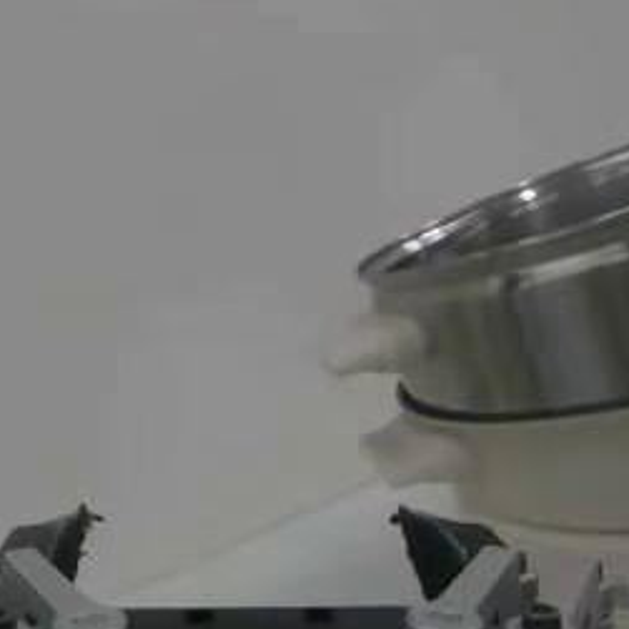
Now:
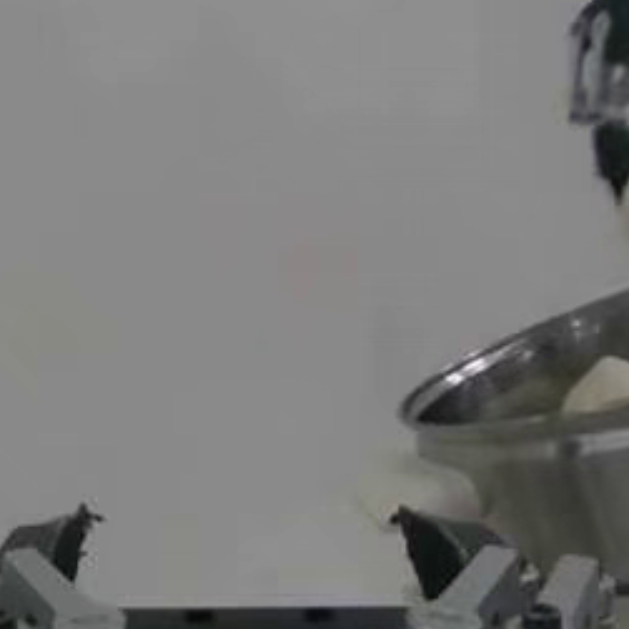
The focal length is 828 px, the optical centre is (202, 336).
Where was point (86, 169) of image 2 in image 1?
[54, 51]
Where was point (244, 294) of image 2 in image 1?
[213, 178]
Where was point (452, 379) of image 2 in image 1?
[410, 246]
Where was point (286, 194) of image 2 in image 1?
[255, 77]
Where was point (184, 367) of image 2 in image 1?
[154, 250]
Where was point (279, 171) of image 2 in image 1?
[247, 54]
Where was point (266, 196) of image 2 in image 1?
[235, 80]
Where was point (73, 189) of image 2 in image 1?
[41, 71]
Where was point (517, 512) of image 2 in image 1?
[460, 352]
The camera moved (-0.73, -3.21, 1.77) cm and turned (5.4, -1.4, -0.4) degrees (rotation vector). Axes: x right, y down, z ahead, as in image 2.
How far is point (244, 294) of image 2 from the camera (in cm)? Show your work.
Match in image 1: (213, 178)
Lens distortion: small
Without the rotation = (213, 178) rotated by (-5.4, 1.4, 0.4) degrees = (234, 258)
Shift in y = 258 - 294 = -36 px
Pixels from centre = 258 - 336 = -78 px
Depth = (focal length * move down - pixels from centre * move ahead) / shift = (828 * (-3.21) - (-78) * 1.77) / (-36) = (-2657.88 - (-138.06)) / (-36) = -2519.82 / (-36) = 70.0 cm
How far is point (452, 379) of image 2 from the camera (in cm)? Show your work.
Match in image 1: (410, 246)
Lens distortion: small
Without the rotation = (410, 246) rotated by (-5.4, 1.4, 0.4) degrees = (431, 326)
Shift in y = 326 - 379 = -53 px
Pixels from centre = 326 - 336 = -10 px
Depth = (focal length * move down - pixels from centre * move ahead) / shift = (828 * (-3.21) - (-10) * 1.77) / (-53) = (-2657.88 - (-17.7)) / (-53) = -2640.18 / (-53) = 49.8 cm
